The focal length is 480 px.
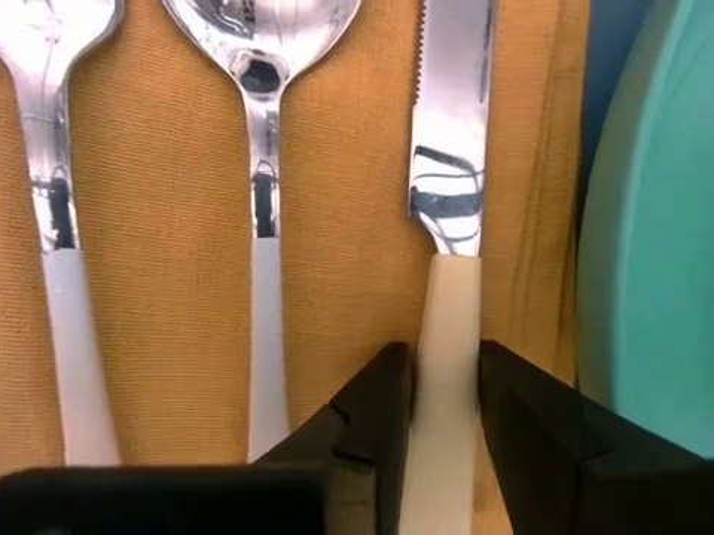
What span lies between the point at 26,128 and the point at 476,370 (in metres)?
0.09

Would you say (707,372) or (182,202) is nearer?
(182,202)

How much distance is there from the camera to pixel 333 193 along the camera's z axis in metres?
0.09

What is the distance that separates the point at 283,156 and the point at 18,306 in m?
0.05

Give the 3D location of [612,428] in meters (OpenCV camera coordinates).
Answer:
(0.035, 0.022, 0.063)

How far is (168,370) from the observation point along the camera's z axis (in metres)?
0.09

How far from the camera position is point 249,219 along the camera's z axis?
0.293 feet

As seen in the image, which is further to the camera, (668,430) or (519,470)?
(668,430)

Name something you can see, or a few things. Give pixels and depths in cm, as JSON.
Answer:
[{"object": "white-handled steel knife", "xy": [451, 223], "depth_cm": 9.5}, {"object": "mustard cloth napkin", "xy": [167, 240], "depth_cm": 8.6}]

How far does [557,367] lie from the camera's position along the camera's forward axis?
109 millimetres

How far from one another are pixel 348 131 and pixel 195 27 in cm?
3.1

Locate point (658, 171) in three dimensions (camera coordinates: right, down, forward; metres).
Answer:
(0.072, -0.023, 0.109)

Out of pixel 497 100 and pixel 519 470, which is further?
pixel 497 100

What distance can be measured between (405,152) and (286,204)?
2.6 centimetres

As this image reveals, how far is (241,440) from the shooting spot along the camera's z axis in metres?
0.09

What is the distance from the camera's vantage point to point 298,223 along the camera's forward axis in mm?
91

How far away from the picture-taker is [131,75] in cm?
8.2

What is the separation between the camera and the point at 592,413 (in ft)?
0.22
